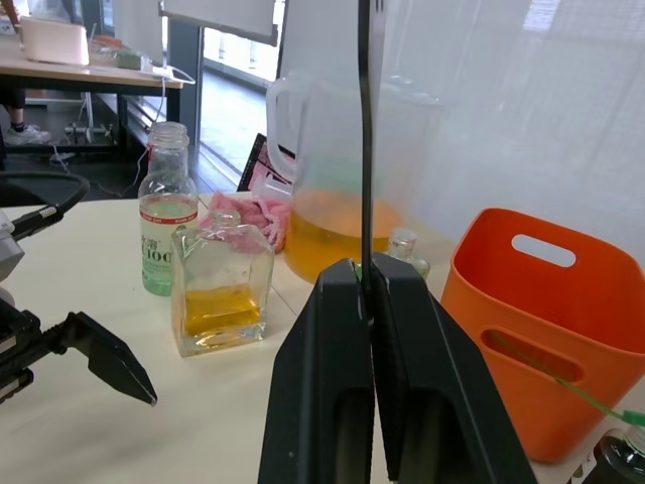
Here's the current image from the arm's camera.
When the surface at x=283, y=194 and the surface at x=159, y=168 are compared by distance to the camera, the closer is the surface at x=159, y=168.
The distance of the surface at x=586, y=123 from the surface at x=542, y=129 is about 7.1 centimeters.
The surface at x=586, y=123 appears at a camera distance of 66.5 centimeters.
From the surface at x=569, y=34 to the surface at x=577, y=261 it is 43.6 centimeters.
